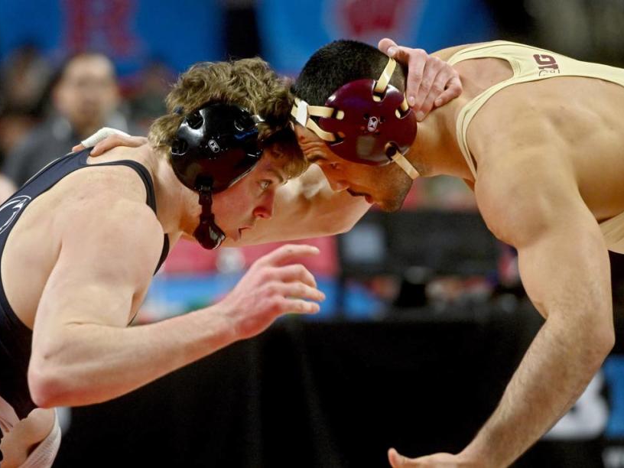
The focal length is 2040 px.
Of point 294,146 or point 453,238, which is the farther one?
point 453,238

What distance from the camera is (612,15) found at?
17.5 meters

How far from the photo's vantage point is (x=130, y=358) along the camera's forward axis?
4891 millimetres

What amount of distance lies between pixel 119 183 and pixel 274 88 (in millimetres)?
1195

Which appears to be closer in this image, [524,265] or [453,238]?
[524,265]

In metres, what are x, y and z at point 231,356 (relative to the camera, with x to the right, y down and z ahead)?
(-0.37, 0.57, 9.39)

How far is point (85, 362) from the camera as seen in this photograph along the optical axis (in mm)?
4831

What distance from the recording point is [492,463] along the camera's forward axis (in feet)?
17.1

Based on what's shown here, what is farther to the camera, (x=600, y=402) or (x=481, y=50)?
(x=600, y=402)

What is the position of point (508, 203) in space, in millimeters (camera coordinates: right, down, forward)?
(531, -84, 5524)

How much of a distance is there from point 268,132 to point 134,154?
1.68 feet

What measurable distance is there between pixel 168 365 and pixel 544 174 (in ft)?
4.01

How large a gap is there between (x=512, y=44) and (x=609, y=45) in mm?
10829

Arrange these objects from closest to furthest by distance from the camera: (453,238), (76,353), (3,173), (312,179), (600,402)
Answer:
1. (76,353)
2. (312,179)
3. (600,402)
4. (453,238)
5. (3,173)

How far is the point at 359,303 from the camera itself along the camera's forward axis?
13.5 m

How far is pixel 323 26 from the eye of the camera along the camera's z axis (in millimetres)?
17252

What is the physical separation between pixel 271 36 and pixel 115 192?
12.0m

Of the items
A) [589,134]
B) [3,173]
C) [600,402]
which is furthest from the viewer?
[3,173]

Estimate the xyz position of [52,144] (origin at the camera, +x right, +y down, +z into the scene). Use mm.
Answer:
(-1565, -542, 12276)

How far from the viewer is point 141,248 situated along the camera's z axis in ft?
17.1

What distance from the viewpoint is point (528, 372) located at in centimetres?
524

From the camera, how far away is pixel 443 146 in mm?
6715

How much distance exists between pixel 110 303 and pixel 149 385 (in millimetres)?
4294
